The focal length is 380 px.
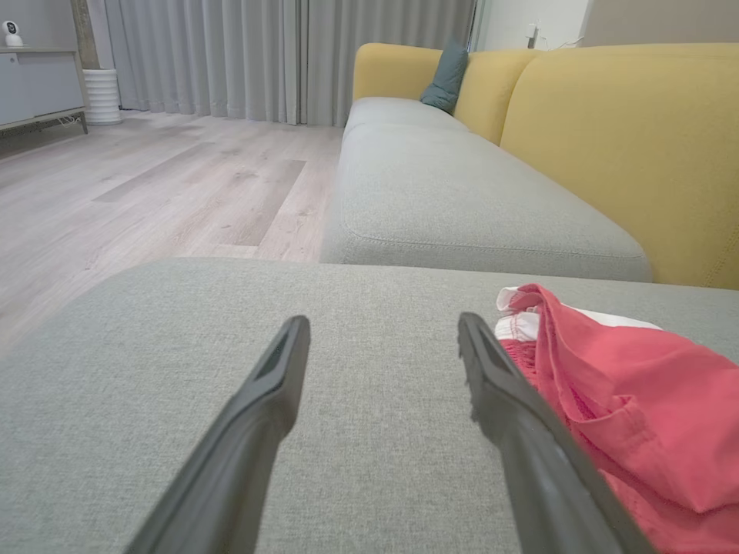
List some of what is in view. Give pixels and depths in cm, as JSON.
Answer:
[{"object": "yellow backrest", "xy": [696, 154], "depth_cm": 60.3}, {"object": "teal pillow", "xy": [446, 76], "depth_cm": 221.3}]

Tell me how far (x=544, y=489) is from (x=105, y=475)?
22.1 centimetres

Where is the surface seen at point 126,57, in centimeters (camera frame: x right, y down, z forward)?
(-208.3, -189.0, 327.5)

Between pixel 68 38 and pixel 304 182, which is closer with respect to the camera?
pixel 304 182

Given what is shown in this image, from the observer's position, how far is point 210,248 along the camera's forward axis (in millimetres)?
1222

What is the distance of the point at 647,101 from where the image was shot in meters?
0.73

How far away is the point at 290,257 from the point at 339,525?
3.571 ft

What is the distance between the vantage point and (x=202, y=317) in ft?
1.04

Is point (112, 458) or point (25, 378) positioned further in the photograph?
point (25, 378)

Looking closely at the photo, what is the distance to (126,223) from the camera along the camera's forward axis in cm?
134.7

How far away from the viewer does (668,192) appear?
652 millimetres

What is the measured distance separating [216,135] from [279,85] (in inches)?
37.38

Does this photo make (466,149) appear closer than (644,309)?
No

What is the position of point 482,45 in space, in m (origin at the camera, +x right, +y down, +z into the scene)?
(0.852, -1.754, 2.851)

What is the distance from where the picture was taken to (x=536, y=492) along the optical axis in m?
0.07

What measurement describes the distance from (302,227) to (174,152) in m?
1.33

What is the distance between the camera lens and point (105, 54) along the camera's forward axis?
3.13 meters

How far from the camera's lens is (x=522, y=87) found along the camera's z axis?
136.5cm
